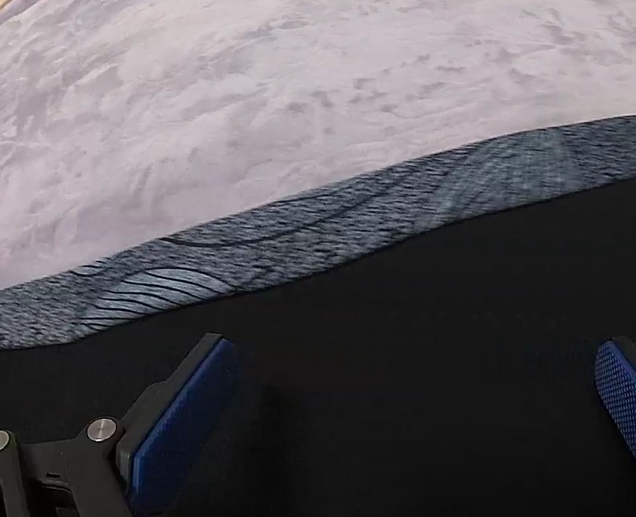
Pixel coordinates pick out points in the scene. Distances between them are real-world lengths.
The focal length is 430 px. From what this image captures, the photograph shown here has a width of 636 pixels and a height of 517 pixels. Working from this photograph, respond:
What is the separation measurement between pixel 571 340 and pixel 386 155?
0.387ft

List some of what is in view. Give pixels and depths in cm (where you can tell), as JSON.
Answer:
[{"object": "blue patterned band", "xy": [342, 198]}, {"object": "pants", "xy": [482, 296], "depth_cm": 13.7}, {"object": "bed", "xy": [307, 16], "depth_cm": 26.2}]

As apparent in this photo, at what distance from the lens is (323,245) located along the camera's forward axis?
0.516ft

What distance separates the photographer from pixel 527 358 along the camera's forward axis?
0.402ft

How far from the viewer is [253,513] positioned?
11.6 cm

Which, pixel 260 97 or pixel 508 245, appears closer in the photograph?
pixel 508 245

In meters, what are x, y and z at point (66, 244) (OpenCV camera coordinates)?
(-0.138, -0.003, 0.207)

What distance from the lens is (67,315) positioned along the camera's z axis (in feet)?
0.548

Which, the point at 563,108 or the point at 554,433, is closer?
the point at 554,433

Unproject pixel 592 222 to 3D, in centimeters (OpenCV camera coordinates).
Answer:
(10.4, -1.2, 14.2)

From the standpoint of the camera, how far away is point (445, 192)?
157 millimetres

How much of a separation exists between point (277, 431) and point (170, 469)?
0.054 metres

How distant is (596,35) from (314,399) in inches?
10.98

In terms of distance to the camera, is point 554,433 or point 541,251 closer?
point 554,433

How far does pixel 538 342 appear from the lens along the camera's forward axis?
0.125 meters

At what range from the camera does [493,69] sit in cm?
21.2

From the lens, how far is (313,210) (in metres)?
0.164
